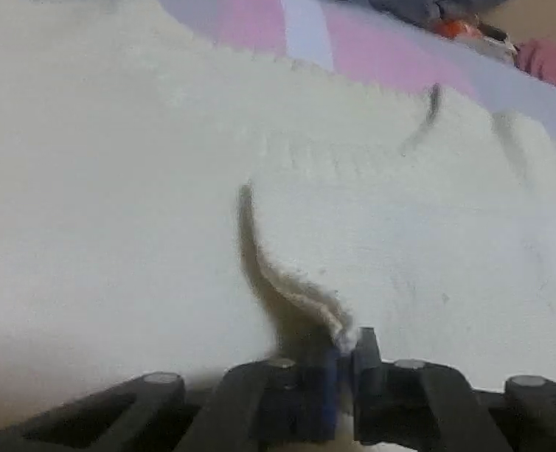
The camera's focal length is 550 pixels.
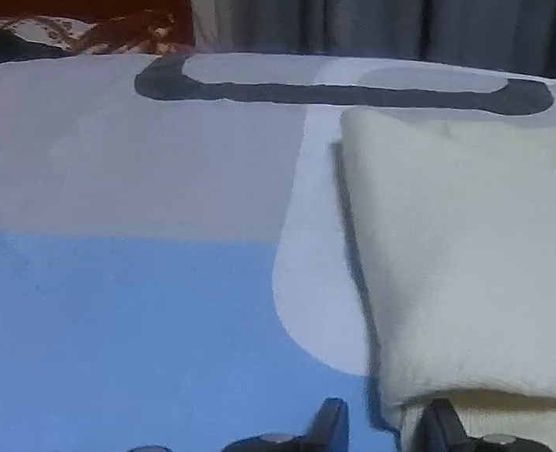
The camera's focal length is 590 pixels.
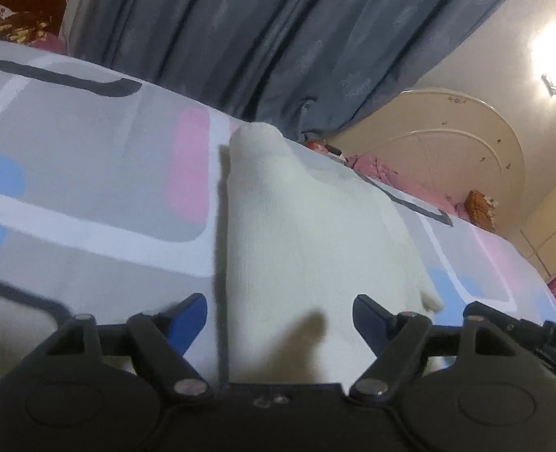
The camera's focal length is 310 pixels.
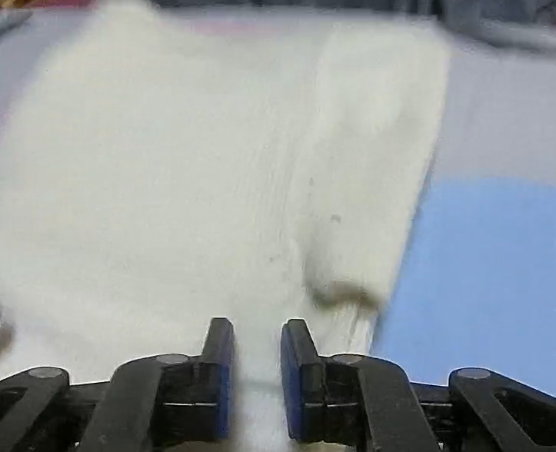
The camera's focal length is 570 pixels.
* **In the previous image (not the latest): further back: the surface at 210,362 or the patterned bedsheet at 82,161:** patterned bedsheet at 82,161
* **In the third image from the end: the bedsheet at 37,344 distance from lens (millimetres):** 189
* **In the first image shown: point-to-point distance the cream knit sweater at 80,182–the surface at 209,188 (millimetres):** 44
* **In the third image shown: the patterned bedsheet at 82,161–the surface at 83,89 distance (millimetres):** 114
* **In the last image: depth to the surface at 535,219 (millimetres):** 211
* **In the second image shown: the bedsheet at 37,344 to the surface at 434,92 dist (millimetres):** 247
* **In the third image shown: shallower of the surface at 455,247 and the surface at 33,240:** surface at 33,240
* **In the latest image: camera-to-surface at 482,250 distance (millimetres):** 201
